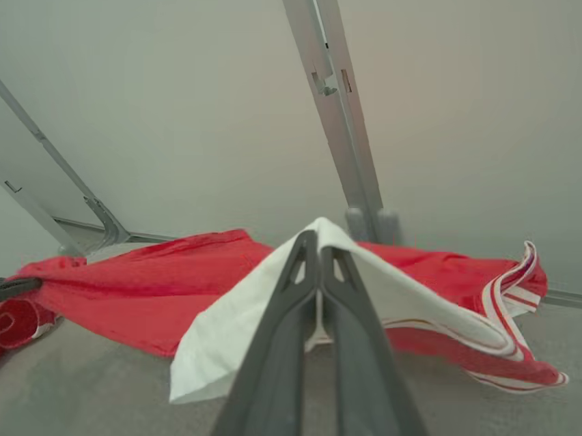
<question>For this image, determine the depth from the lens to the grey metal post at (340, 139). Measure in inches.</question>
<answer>21.4 in</answer>
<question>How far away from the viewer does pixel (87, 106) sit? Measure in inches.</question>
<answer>31.0 in</answer>
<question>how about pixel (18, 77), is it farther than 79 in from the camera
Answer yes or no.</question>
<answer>no</answer>
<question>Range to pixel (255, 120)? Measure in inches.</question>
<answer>23.5 in</answer>
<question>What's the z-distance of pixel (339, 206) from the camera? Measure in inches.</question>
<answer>25.3 in</answer>
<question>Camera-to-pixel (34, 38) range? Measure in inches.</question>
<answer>28.1 in</answer>
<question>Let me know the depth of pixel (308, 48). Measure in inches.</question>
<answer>18.5 in</answer>
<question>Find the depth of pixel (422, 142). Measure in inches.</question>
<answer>19.0 in</answer>
